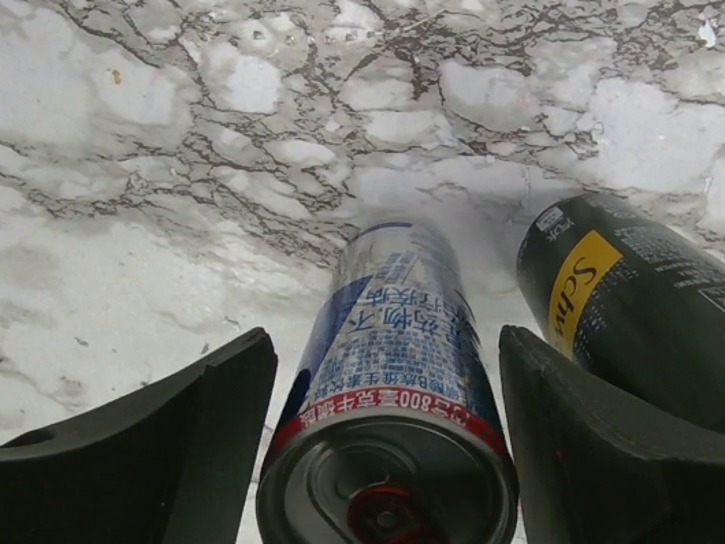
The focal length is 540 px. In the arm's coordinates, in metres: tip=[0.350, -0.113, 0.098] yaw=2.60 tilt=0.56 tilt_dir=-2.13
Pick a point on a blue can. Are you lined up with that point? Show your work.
Blue can: pixel (386, 491)
Where the gripper would land: (385, 338)
Gap right in the image ≈ 0.001 m
Gap up in the image ≈ -0.008 m
Image right, in the arm's axes = (cos(yaw), sin(yaw)) = (cos(2.60), sin(2.60)) = (-0.857, 0.516)
Image up, in the arm's axes = (-sin(yaw), cos(yaw)) = (-0.516, -0.857)
Move = gap right × image right + gap up × image up = 0.001 × (-0.857, 0.516) + (-0.008) × (-0.516, -0.857) = (0.003, 0.007) m
Goal = tip + move = (0.350, -0.113) + (0.003, 0.007) = (0.353, -0.106) m
Distance to move = √(0.003² + 0.007²) = 0.008 m
Lined up (within 0.02 m)? 0.008 < 0.02, so yes
